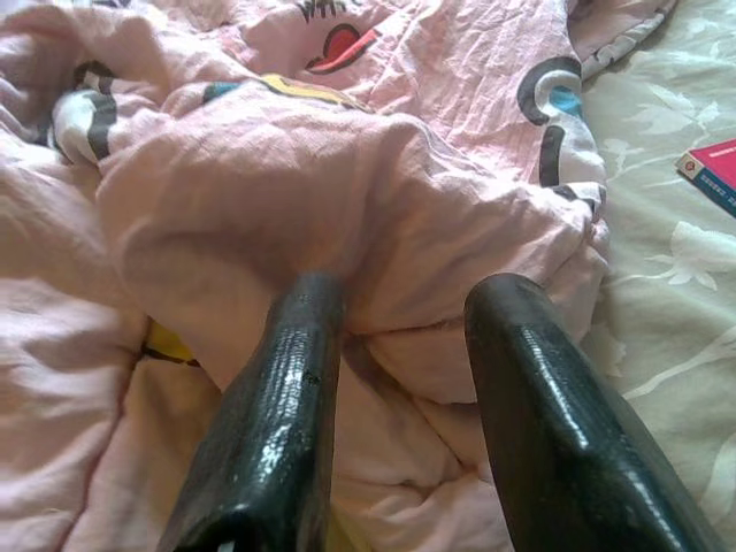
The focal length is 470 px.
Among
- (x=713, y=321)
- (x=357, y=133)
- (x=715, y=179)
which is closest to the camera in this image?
(x=357, y=133)

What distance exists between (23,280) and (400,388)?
158mm

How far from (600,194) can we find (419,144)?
0.120 metres

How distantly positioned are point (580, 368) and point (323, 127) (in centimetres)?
11.8

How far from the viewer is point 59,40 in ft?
0.807

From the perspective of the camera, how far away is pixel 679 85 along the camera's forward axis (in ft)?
1.130

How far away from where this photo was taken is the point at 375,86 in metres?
0.302

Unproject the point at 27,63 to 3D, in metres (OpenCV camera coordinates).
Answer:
(-0.181, -0.111, 0.239)

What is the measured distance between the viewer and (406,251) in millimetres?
164

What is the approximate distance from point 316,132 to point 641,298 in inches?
7.32

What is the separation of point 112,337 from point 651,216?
0.932 ft

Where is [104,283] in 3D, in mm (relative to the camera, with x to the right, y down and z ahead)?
(-107, 3, 182)

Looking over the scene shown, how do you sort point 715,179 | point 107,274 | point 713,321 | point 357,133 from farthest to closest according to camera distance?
1. point 715,179
2. point 713,321
3. point 107,274
4. point 357,133

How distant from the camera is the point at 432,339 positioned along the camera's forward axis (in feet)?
0.568

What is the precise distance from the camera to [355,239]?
163mm

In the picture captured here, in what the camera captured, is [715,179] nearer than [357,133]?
No

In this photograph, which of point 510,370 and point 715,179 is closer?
point 510,370

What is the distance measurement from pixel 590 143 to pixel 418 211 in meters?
0.147

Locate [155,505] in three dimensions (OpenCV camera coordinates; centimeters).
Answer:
(-7.5, 8.0, 15.9)

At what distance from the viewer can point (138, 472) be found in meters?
0.161

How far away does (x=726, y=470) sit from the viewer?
0.187m

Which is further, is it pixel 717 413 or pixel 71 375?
pixel 717 413

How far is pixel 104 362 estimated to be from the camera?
174mm
